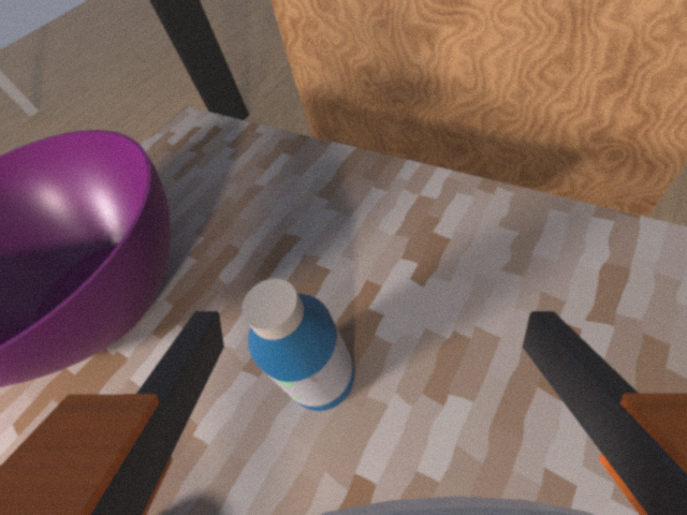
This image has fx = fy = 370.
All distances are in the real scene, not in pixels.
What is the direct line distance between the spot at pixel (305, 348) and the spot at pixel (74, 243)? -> 35.0cm
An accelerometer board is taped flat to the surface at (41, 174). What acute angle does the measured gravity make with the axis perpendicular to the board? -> 74°
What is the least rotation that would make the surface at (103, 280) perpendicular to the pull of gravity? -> 85°
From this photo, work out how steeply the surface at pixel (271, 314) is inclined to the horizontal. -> 0°
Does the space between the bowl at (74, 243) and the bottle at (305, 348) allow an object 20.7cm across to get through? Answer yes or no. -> No
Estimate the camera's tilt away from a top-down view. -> 37°
